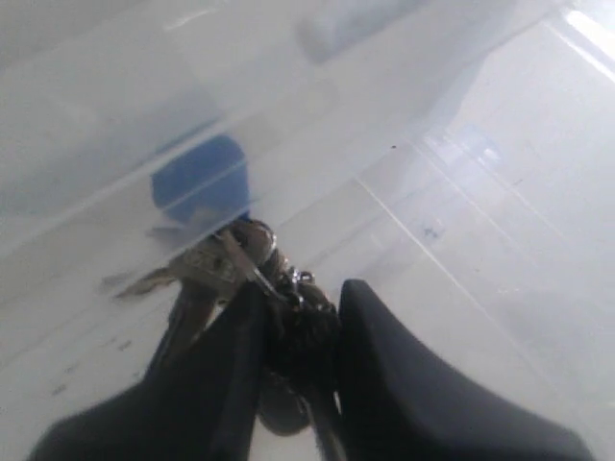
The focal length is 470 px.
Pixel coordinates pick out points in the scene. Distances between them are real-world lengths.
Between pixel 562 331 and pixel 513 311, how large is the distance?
0.022 m

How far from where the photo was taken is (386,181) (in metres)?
0.254

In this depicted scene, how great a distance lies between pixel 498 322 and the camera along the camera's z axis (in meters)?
0.222

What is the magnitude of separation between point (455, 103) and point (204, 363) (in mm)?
242

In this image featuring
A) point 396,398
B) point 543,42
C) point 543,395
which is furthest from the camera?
point 543,42

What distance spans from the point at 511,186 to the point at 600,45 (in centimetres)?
12.3

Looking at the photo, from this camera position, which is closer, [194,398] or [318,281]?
[194,398]

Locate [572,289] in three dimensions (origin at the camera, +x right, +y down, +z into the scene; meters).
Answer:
(0.127, 0.038, 0.228)

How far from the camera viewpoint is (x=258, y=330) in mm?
88

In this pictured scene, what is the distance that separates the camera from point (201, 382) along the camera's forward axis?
7.0 cm

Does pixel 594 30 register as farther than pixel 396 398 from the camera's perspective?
Yes

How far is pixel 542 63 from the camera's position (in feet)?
0.948

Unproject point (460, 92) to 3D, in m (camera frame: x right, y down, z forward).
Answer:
(0.091, -0.069, 0.281)

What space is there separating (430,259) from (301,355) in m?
0.149

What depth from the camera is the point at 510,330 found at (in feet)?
0.722

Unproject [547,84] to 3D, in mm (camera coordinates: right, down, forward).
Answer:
(143, -73, 282)

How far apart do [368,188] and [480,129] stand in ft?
0.248

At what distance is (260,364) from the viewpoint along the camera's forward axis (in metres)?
0.076

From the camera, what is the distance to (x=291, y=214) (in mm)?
242

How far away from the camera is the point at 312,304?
10.0cm

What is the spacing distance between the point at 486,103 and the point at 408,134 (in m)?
0.052

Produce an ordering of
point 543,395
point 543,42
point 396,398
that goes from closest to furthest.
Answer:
point 396,398 → point 543,395 → point 543,42
